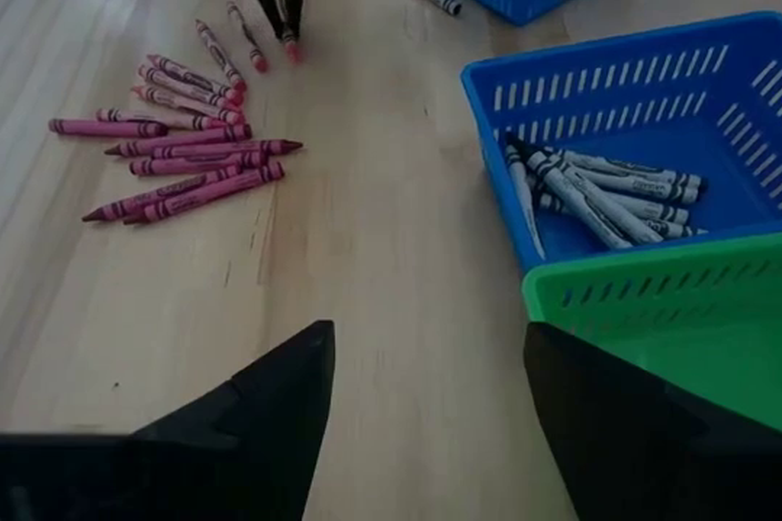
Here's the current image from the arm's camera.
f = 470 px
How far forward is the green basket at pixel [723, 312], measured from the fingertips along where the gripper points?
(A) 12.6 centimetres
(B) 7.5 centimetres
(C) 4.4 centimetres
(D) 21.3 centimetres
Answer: (B)
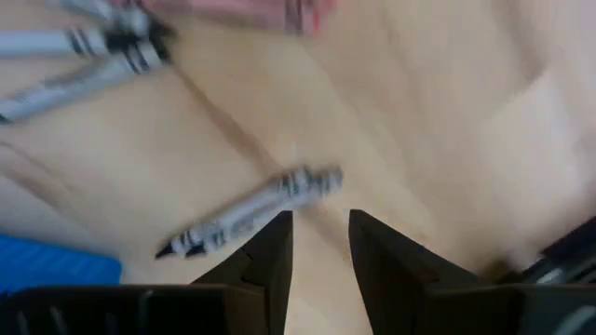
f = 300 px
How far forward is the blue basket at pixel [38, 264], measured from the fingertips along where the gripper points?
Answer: 1.3 centimetres
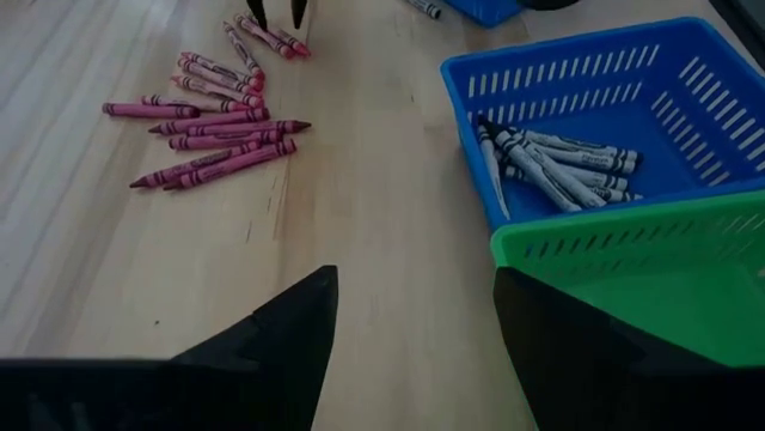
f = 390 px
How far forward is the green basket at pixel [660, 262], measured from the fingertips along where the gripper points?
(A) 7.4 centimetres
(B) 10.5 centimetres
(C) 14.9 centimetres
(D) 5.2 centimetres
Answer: (A)
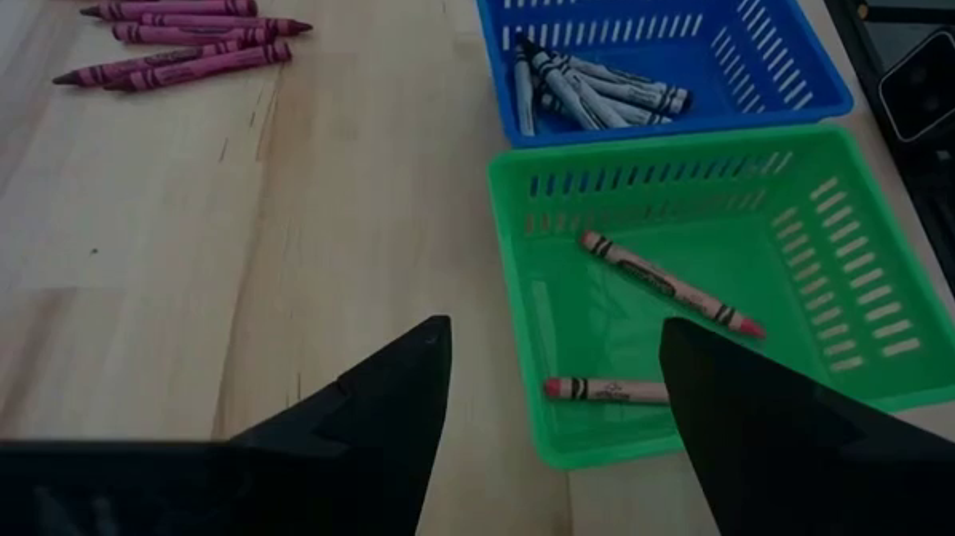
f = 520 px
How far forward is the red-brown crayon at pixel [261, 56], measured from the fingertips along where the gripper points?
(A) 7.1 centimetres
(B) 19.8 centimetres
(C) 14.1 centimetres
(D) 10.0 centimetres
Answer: (B)
